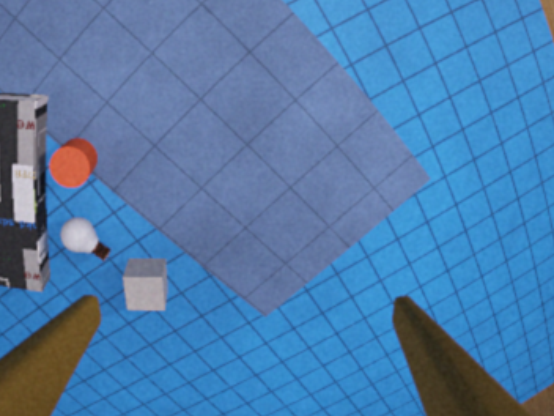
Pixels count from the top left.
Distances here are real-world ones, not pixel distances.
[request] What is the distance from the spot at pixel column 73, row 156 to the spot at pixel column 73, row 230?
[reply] 0.064 meters
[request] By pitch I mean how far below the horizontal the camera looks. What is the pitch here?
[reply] 65 degrees
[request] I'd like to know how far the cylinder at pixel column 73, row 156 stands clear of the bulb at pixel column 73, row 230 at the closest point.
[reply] 0.032 meters
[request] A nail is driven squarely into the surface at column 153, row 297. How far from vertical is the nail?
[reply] 0 degrees
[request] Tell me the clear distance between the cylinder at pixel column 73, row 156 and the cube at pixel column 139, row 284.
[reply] 0.085 meters
